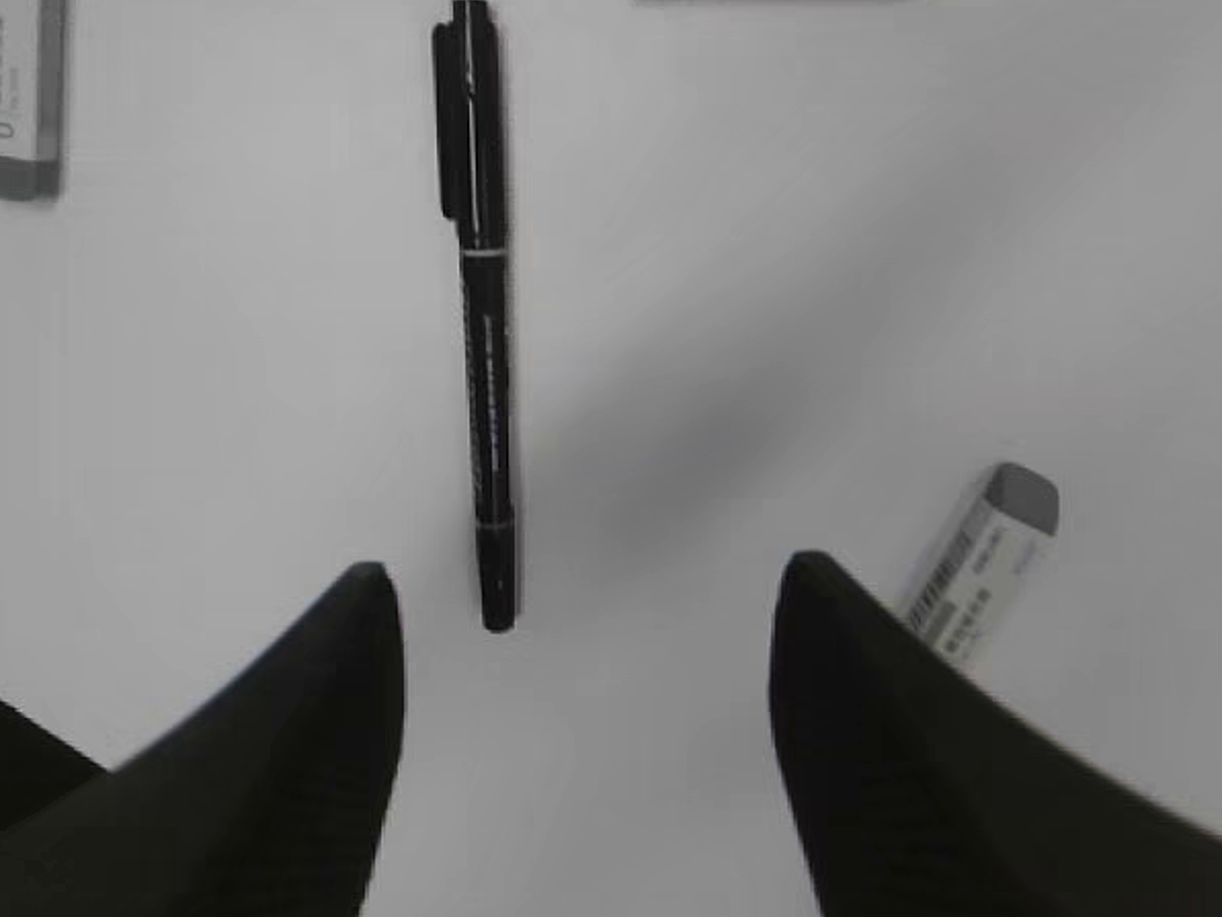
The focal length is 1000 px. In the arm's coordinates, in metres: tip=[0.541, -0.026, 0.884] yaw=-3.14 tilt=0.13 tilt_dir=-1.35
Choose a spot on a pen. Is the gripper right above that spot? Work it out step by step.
Pen: pixel (468, 95)
Where the gripper would land: (597, 396)
Gap right in the image ≈ -0.026 m
Gap up in the image ≈ 0.064 m
Image right, in the arm's axes = (cos(yaw), sin(yaw)) = (cos(-3.14), sin(-3.14)) = (-1.000, -0.002)
Image up, in the arm's axes = (-sin(yaw), cos(yaw)) = (0.002, -1.000)
Move = gap right × image right + gap up × image up = -0.026 × (-1.000, -0.002) + 0.064 × (0.002, -1.000) = (0.026, -0.064) m
Target = tip + move = (0.541, -0.026) + (0.026, -0.064) = (0.567, -0.090) m
Distance to move = √(0.026² + (-0.064)²) = 0.069 m
Lined up (within 0.02 m)? 0.069 ≥ 0.02, so no
